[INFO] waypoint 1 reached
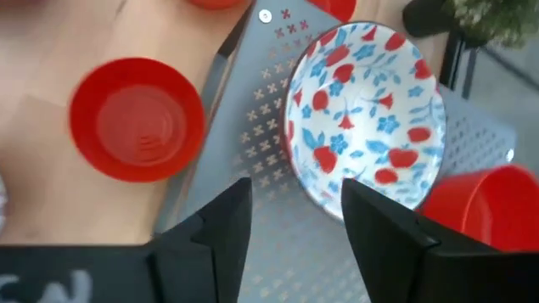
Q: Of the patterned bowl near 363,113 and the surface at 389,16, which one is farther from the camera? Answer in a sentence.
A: I think the surface at 389,16.
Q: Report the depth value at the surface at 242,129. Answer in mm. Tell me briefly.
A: Around 186 millimetres.
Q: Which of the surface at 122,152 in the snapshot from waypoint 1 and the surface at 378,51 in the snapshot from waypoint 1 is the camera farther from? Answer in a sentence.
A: I think the surface at 122,152 in the snapshot from waypoint 1.
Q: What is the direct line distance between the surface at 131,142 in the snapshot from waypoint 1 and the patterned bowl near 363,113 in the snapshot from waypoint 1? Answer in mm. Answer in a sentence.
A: It's about 236 millimetres.
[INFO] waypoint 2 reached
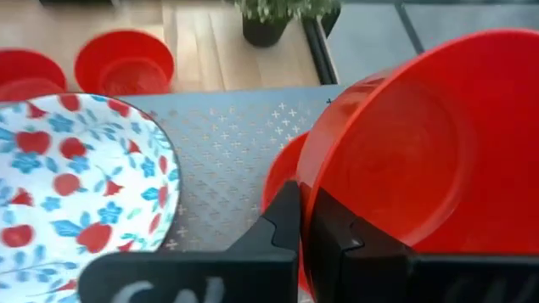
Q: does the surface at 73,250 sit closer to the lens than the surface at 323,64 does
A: yes
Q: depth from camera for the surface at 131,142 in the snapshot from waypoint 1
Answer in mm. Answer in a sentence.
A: I'd estimate 294 millimetres.
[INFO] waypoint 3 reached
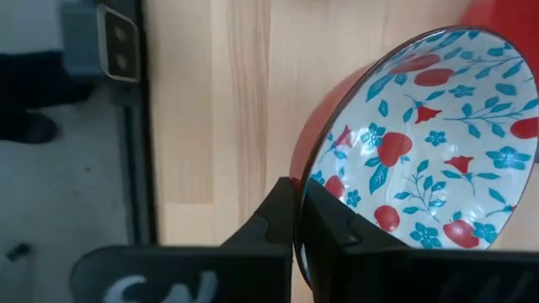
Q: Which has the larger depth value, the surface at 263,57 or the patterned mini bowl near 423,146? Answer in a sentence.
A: That's the surface at 263,57.
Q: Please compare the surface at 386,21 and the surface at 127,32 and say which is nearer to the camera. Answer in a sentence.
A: The surface at 127,32 is nearer.
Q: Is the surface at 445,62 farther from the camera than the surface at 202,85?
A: no
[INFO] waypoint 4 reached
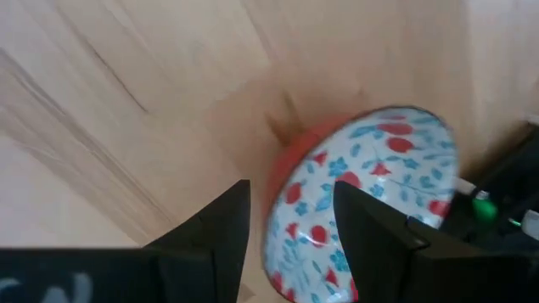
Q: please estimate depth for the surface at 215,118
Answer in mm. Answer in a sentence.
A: The surface at 215,118 sits about 148 millimetres away.
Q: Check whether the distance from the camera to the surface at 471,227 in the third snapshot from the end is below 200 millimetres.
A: yes
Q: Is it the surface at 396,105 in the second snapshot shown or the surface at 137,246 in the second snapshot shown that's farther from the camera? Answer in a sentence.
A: The surface at 137,246 in the second snapshot shown sits farther back.
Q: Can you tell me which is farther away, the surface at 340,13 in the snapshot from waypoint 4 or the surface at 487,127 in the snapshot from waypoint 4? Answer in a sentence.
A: I'd go with the surface at 487,127 in the snapshot from waypoint 4.
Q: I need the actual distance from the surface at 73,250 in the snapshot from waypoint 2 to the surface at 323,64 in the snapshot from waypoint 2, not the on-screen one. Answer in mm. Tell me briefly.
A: Best guess: 410 millimetres.
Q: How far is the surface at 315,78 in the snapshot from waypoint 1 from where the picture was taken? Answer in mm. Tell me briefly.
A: Approximately 186 millimetres.
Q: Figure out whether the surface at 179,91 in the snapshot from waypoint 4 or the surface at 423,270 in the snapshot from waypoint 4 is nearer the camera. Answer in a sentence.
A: It looks like the surface at 423,270 in the snapshot from waypoint 4 is nearer.
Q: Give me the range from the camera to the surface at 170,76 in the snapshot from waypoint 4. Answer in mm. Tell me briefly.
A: Roughly 132 millimetres from the viewpoint.
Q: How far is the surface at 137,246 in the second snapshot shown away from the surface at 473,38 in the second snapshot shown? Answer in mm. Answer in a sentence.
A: That's roughly 195 millimetres.
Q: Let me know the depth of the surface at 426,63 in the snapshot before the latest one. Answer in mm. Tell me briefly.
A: Looks like 133 millimetres.
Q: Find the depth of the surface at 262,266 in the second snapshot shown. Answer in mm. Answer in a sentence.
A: It's about 33 millimetres away.
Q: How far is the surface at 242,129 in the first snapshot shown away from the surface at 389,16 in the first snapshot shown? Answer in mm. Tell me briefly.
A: Roughly 390 millimetres in a straight line.
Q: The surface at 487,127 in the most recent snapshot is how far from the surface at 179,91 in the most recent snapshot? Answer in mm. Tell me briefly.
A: roughly 254 millimetres
